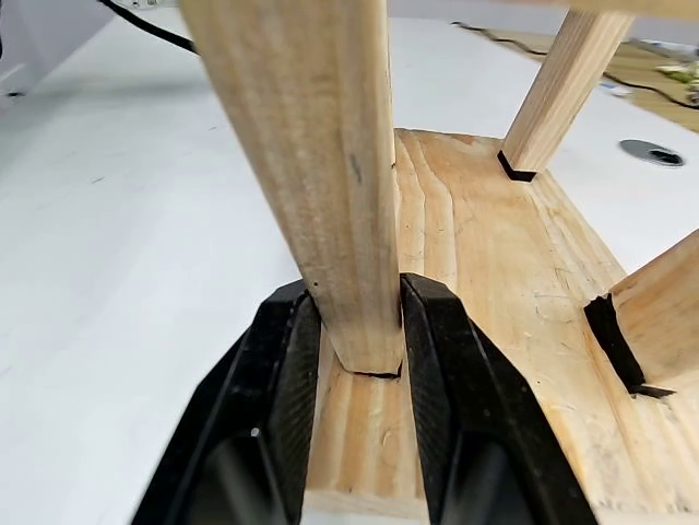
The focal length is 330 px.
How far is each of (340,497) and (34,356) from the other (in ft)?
0.422

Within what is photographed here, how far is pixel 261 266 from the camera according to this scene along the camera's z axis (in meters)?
0.168

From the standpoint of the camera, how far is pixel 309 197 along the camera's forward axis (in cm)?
6.0

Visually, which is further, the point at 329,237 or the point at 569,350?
the point at 569,350

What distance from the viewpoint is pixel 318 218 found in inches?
2.47

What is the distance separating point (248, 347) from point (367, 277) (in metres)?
0.029

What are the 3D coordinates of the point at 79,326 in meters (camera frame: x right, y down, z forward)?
(-0.114, 0.022, 0.137)

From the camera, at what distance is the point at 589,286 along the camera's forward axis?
14.4cm

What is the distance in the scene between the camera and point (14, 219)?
18.1cm

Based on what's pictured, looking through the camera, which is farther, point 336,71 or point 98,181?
point 98,181

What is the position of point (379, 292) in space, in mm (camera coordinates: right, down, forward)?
(6, 5, 78)

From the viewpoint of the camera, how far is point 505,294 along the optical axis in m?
0.138

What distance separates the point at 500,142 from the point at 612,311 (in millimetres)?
181

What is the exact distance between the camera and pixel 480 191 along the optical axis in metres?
0.203

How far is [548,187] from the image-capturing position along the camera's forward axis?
0.216 meters

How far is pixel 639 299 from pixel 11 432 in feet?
0.697

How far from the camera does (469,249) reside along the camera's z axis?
0.158 m

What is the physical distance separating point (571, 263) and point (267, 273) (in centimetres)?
14.5

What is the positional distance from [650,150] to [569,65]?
0.224 metres

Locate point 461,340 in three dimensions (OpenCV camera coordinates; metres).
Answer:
(0.021, 0.013, 0.065)

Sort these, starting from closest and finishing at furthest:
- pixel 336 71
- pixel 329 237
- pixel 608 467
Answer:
pixel 336 71, pixel 329 237, pixel 608 467

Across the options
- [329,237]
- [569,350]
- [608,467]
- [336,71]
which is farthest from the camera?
[569,350]
